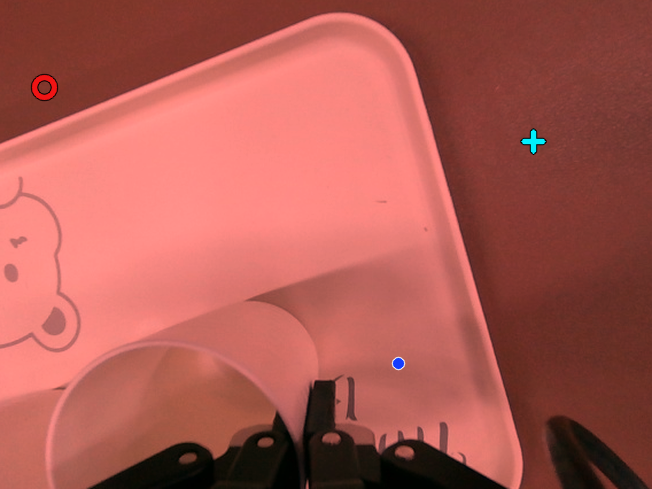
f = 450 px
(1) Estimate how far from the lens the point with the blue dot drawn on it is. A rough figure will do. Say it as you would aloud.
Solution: One hundred ninety-three millimetres.
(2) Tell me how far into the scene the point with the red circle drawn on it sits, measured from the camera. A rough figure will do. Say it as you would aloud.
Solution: Two hundred nineteen millimetres.
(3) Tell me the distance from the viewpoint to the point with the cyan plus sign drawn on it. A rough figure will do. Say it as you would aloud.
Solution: One hundred seventy-six millimetres.
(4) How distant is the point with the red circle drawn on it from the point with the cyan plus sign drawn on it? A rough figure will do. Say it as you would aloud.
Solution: Two hundred twenty-nine millimetres.
